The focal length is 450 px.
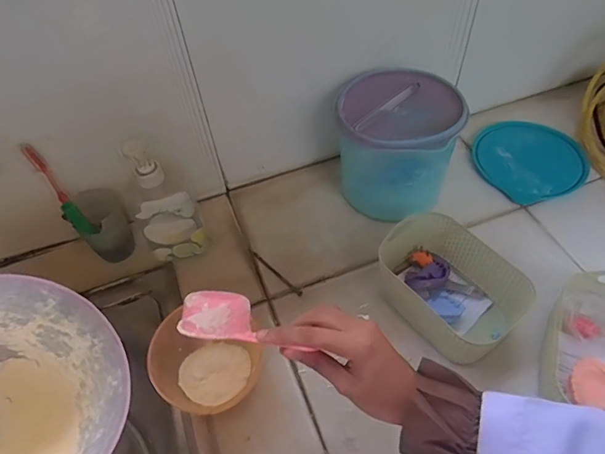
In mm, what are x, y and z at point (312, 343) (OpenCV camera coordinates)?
(8, 92, 357)

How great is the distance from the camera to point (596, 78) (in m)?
0.75

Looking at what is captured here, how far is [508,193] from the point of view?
68.3 centimetres

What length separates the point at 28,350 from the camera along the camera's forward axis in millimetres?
413

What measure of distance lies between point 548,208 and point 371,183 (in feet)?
0.89

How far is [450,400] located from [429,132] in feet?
1.09

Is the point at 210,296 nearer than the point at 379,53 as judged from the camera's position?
Yes

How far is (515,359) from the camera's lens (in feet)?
1.71

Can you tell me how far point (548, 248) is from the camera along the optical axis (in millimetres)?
624

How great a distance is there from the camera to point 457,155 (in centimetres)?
73.7

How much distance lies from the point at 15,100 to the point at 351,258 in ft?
1.51

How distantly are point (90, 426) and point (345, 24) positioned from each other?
685 mm

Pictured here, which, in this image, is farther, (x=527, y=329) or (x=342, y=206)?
(x=342, y=206)

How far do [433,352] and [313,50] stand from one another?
0.56 m

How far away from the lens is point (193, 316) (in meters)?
0.39

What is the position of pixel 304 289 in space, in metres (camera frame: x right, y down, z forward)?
(0.002, 0.084, 0.601)

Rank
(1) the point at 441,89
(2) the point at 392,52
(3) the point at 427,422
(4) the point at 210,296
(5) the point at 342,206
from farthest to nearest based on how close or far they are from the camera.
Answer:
(2) the point at 392,52
(5) the point at 342,206
(1) the point at 441,89
(4) the point at 210,296
(3) the point at 427,422

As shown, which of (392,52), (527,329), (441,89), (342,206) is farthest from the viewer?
(392,52)

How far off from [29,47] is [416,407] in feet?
1.88

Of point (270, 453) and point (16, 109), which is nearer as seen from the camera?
point (270, 453)

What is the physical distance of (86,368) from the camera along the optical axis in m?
0.39

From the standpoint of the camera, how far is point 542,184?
67.9 cm

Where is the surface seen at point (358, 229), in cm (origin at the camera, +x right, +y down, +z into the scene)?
(8.1, 0.4, 64.7)
